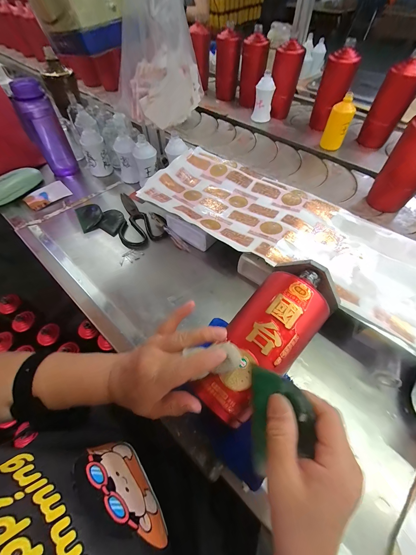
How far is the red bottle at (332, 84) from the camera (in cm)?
66.1
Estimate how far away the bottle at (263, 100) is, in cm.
70.1
